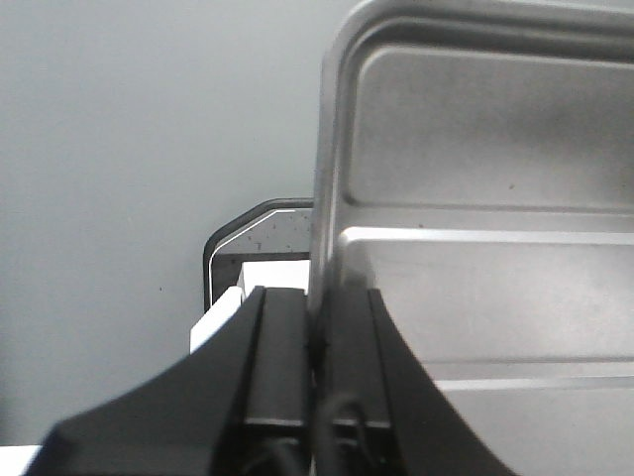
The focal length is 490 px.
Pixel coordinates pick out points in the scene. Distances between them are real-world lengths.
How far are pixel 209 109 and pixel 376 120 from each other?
2.660 feet

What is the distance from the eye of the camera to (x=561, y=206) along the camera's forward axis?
148mm

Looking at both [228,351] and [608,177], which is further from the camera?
[608,177]

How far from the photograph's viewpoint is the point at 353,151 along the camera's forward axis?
0.13 metres

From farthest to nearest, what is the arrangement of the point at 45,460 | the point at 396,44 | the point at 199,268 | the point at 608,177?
the point at 199,268 > the point at 608,177 > the point at 396,44 > the point at 45,460

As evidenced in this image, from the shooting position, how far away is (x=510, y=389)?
0.16 meters

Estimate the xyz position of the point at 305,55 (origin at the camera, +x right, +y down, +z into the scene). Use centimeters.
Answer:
(0.0, -33.0, 100.6)

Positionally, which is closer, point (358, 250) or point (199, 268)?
point (358, 250)

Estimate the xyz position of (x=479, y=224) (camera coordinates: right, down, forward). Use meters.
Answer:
(0.052, 0.003, 0.145)

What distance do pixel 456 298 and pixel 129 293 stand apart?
0.93 m

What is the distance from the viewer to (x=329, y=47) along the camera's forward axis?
0.12 meters

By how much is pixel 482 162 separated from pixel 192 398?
4.01 inches

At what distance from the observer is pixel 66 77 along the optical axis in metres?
0.87

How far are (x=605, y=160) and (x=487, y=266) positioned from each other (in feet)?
0.15

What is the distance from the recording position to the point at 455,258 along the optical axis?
0.15 m

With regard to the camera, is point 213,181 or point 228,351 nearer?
point 228,351

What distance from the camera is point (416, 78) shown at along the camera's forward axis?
12.6 cm

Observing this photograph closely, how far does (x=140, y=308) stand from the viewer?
1004mm

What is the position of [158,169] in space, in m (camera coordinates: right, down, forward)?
(-0.277, -0.088, 0.922)

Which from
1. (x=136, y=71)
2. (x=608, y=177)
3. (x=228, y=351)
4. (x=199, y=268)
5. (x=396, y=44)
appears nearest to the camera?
(x=228, y=351)

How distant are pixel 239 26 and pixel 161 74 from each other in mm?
171

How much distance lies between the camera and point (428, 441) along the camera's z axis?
0.227 feet
